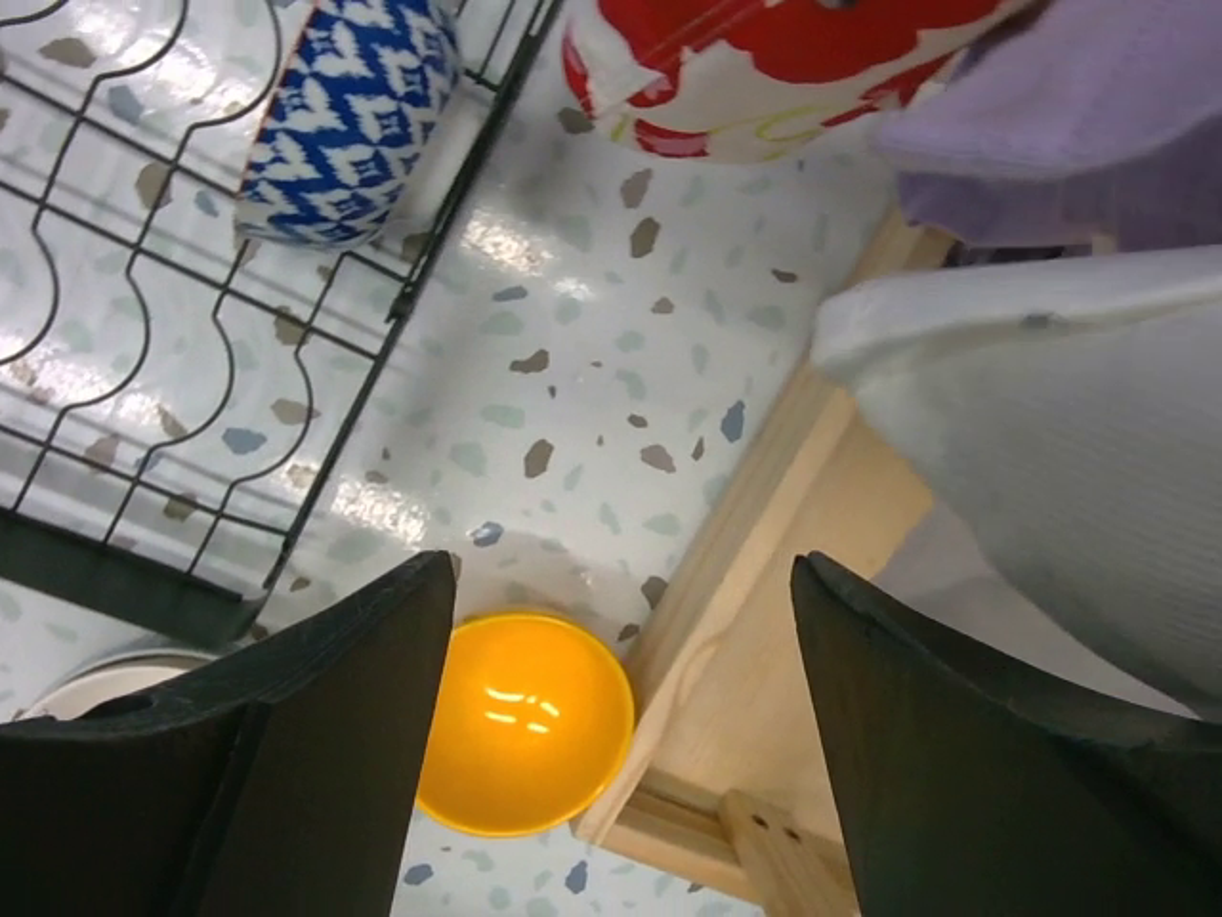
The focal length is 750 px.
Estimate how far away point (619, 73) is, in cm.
18.5
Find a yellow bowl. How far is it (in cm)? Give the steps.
Pixel: (531, 721)
Edges: (508, 836), (556, 618)
Apparent size = sqrt((556 - 508)^2 + (836 - 618)^2) = 223 px
Actual size: about 10.6 cm
Depth = focal length * actual size / apparent size = 750 * 10.6 / 223 = 35.7 cm
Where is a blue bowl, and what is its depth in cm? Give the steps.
Pixel: (371, 71)
Edges: (278, 90), (419, 157)
Apparent size = sqrt((419 - 278)^2 + (157 - 90)^2) = 156 px
Actual size: about 4.6 cm
Depth = focal length * actual size / apparent size = 750 * 4.6 / 156 = 22.1 cm
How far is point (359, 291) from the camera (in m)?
0.341
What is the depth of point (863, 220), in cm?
38.3
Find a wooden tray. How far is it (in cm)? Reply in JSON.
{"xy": [718, 801], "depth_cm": 42.9}
